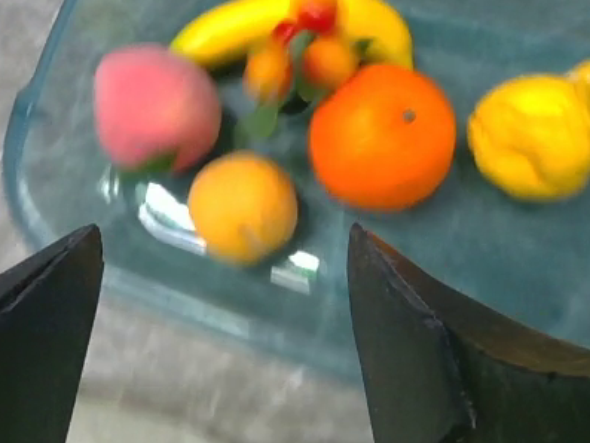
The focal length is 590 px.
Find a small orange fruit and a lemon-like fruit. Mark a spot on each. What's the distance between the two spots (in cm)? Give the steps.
Small orange fruit: pixel (244, 205), depth ≈ 29.9 cm
Lemon-like fruit: pixel (535, 131), depth ≈ 27.8 cm
Difference in the image plane ≈ 14.4 cm
Depth difference = 29.9 - 27.8 = 2.1 cm
Total distance = √(difference in the image plane² + depth difference²) = √(14.4² + 2.1²) = 14.6 cm
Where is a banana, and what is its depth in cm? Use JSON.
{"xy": [223, 24], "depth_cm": 34.7}
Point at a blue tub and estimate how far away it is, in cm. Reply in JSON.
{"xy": [30, 134], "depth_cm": 31.4}
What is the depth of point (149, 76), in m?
0.314
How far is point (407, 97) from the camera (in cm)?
28.8
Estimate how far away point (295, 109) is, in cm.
35.0
